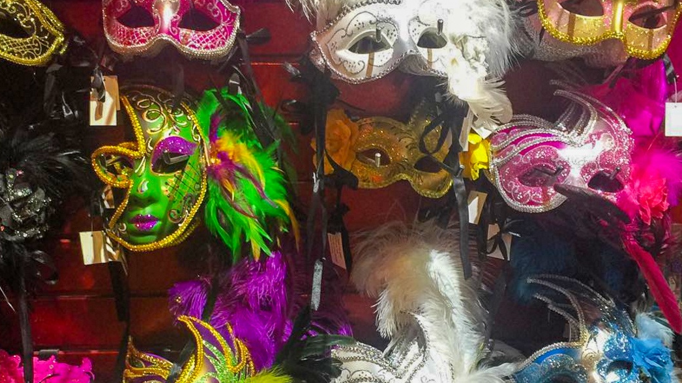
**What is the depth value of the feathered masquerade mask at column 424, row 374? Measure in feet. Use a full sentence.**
The photo places the feathered masquerade mask at column 424, row 374 at a depth of 4.0 ft.

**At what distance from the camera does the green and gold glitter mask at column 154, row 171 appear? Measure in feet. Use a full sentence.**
By my estimate, the green and gold glitter mask at column 154, row 171 is 3.9 ft from the camera.

